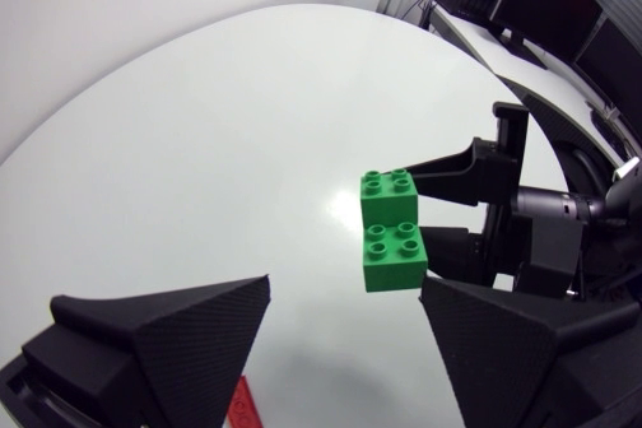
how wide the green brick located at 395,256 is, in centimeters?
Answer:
3.1
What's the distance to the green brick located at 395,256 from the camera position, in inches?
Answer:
5.4
